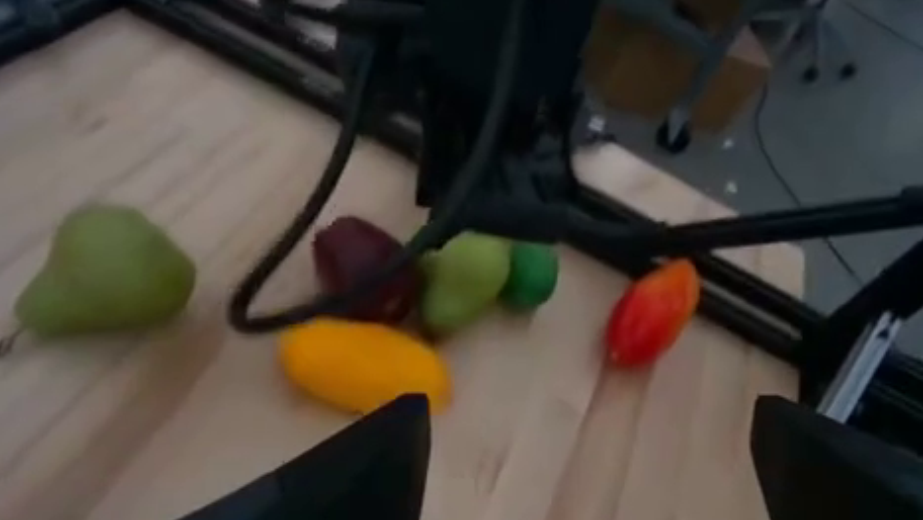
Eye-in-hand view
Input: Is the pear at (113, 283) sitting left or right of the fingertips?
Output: Left
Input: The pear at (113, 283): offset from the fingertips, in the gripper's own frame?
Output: Left by 259 millimetres, then down by 51 millimetres, then forward by 254 millimetres
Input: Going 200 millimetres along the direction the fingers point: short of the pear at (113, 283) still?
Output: Yes
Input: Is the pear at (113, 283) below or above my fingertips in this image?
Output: Above
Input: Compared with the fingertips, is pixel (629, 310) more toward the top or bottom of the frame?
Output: Top
